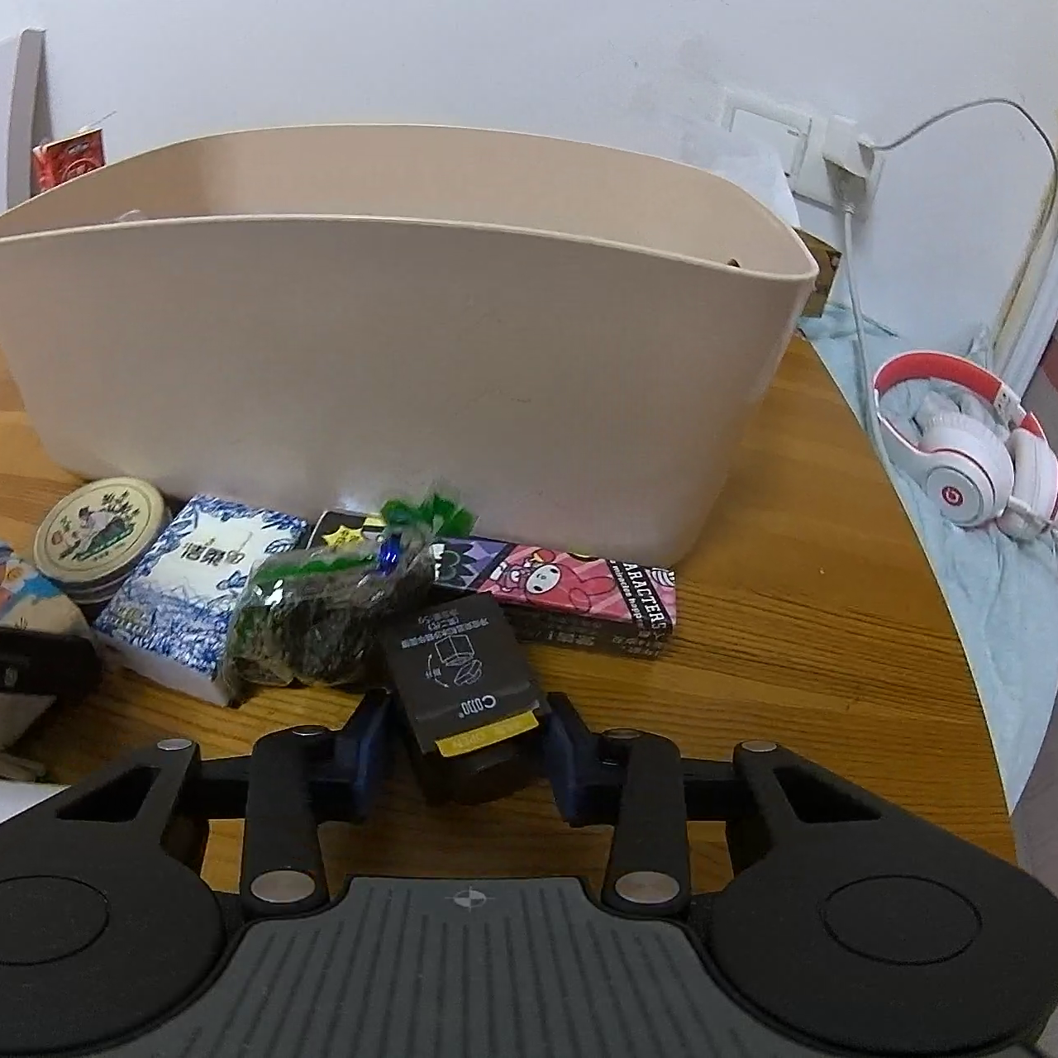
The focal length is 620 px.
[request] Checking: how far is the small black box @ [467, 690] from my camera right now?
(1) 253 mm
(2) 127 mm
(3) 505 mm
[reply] 2
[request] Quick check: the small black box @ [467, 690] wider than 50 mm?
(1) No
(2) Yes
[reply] 1
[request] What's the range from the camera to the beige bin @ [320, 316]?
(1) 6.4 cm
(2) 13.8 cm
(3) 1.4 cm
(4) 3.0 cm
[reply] 2
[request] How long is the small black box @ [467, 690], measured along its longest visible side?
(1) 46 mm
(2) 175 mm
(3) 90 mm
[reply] 1
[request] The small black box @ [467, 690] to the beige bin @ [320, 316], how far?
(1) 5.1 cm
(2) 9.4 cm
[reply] 2
